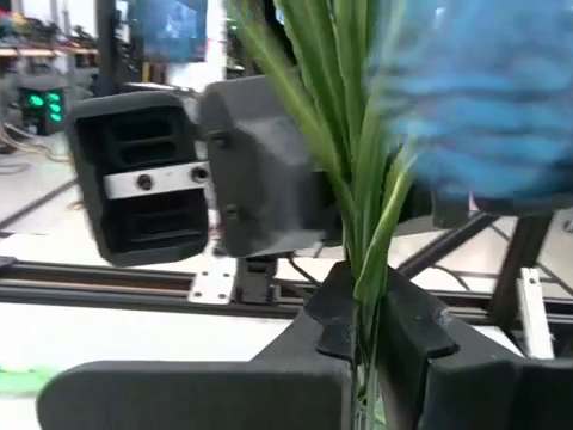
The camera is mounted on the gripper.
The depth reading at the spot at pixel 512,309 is 50.6 cm.
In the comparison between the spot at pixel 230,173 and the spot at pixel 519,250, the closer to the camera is the spot at pixel 230,173.
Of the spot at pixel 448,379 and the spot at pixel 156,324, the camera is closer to the spot at pixel 448,379.
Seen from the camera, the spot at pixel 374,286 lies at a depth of 8.4 cm.
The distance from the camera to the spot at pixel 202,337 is 46.5 cm.
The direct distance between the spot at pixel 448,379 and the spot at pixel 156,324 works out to 47.6 cm.
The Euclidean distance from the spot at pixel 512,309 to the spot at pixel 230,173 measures 52.5 cm.
